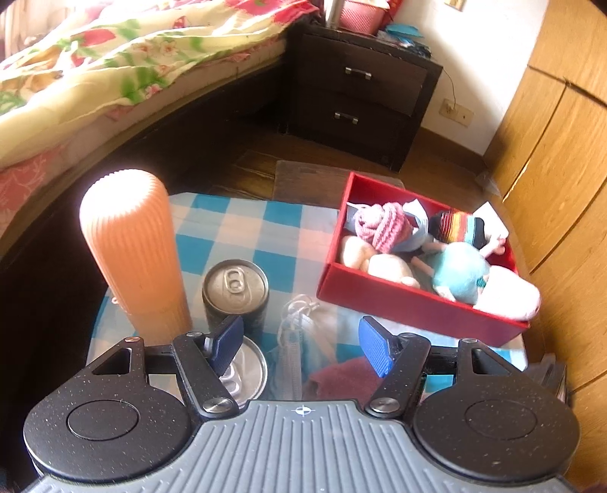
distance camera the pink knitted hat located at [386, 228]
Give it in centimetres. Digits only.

29.5

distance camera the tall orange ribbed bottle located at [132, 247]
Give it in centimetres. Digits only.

14.3

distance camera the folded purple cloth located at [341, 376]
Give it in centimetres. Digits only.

25.2

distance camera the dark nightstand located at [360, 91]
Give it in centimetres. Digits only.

87.9

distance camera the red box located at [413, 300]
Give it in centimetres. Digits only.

29.4

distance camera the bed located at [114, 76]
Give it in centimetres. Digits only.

28.5

